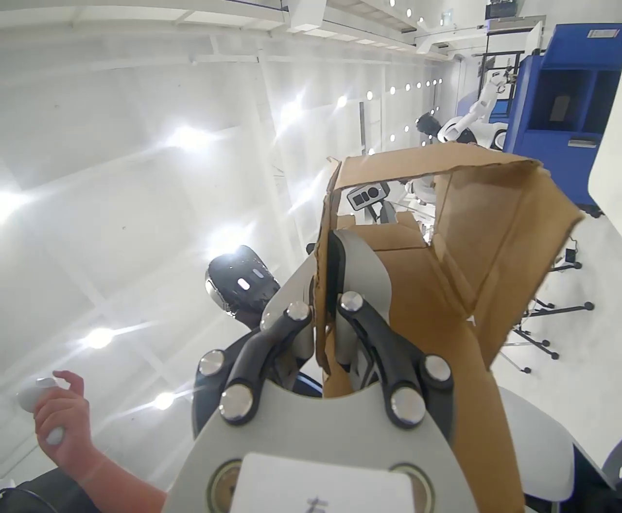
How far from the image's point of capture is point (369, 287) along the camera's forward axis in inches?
3.77

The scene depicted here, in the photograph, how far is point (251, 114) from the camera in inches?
154.68

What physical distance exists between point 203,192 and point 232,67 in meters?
2.050

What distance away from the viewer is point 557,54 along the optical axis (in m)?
0.807

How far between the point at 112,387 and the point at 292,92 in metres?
5.751

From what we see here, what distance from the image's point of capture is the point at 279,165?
4487 mm

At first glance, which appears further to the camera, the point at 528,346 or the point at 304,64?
the point at 304,64

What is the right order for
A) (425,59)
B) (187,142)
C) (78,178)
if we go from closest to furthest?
(78,178) < (187,142) < (425,59)

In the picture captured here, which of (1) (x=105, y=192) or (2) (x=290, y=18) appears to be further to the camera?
(2) (x=290, y=18)

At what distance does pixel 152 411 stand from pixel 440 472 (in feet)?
16.661

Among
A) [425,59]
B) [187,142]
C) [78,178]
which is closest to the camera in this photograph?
[78,178]

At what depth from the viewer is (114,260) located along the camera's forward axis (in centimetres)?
288.3

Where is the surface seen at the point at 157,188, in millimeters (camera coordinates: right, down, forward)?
(-2364, -763, 3133)

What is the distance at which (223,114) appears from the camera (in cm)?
360.3

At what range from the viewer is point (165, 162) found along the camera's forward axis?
3159mm

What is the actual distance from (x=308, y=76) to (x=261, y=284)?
525.1cm

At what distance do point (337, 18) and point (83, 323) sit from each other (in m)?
6.813

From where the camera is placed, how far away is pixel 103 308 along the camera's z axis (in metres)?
2.848

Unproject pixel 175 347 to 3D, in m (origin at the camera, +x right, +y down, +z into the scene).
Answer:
(-2.427, 1.693, 3.567)

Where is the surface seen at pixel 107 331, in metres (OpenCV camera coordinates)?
(-3.007, 1.225, 2.899)

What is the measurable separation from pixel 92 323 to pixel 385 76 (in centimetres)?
808.4

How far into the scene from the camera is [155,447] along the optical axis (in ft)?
11.232

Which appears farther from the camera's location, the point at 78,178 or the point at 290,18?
the point at 290,18
